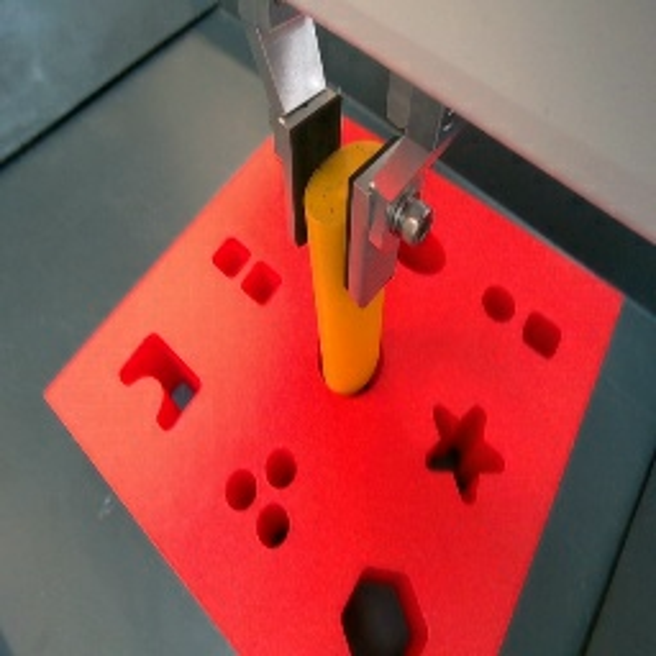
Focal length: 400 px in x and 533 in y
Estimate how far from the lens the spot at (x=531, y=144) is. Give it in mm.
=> 68 mm
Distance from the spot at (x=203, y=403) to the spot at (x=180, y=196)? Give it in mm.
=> 177 mm
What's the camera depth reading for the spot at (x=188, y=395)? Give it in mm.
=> 258 mm
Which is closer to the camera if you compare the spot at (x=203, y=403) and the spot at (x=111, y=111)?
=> The spot at (x=203, y=403)
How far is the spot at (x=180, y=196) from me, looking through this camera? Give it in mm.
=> 332 mm
